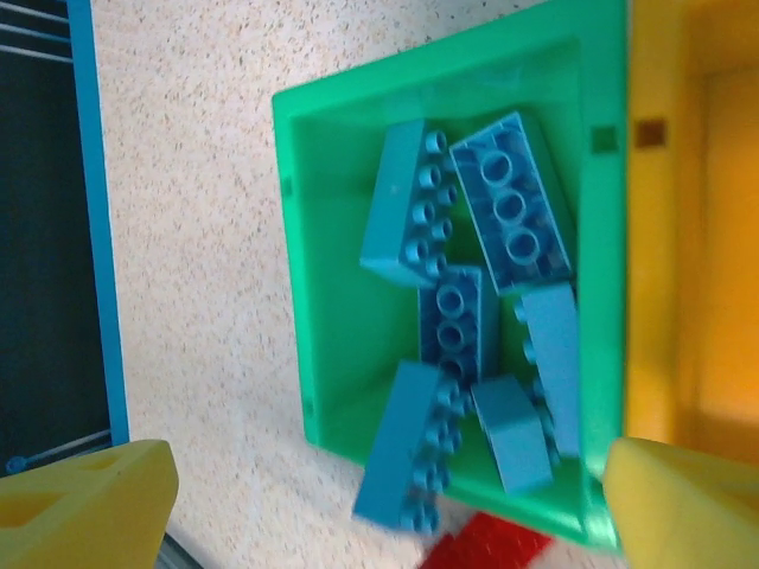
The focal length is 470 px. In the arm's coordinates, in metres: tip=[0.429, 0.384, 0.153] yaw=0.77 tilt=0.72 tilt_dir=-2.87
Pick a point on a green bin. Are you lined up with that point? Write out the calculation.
Green bin: at (333, 296)
Spot straight below the gripper: (550, 353)
Gap right in the image: about -0.077 m
Gap up in the image: about 0.018 m
Image right, in the arm's axes = (cos(yaw), sin(yaw)) = (cos(0.77), sin(0.77)) = (0.718, 0.696)
Image up, in the arm's axes = (-sin(yaw), cos(yaw)) = (-0.696, 0.718)
Move = gap right * image right + gap up * image up = -0.077 * (0.718, 0.696) + 0.018 * (-0.696, 0.718) = (-0.068, -0.041) m
Goal = tip + move = (0.429, 0.384) + (-0.068, -0.041) = (0.361, 0.343) m
Length of the move = sqrt((-0.068)^2 + (-0.041)^2) = 0.079 m
Lined up (within 0.02 m)? 0.079 >= 0.02, so no
